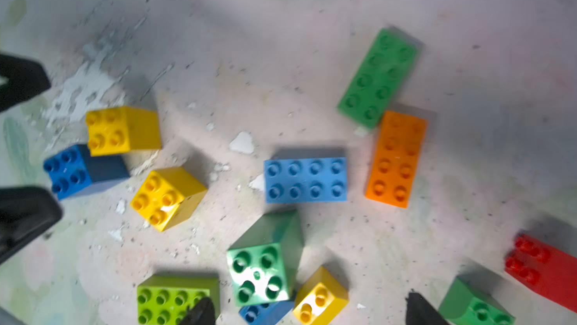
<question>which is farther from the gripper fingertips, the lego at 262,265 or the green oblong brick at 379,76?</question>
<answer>The green oblong brick</answer>
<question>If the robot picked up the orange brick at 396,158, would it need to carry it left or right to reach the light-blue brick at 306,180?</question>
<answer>Left</answer>
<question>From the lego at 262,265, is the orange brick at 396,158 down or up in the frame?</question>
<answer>Up</answer>
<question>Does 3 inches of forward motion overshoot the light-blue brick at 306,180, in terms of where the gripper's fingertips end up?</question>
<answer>No</answer>
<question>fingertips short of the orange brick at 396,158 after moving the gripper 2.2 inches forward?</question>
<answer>Yes</answer>
